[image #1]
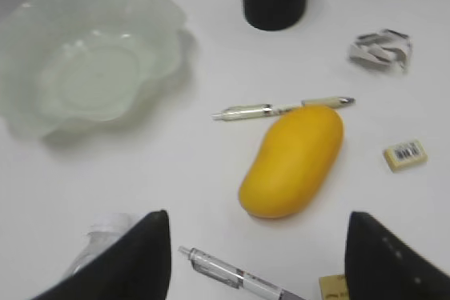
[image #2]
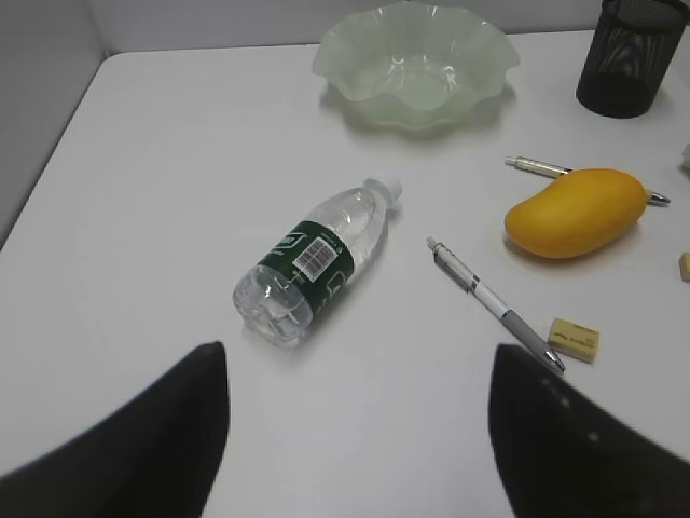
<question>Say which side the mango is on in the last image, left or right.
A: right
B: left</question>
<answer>A</answer>
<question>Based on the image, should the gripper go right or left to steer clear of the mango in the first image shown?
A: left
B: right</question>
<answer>A</answer>
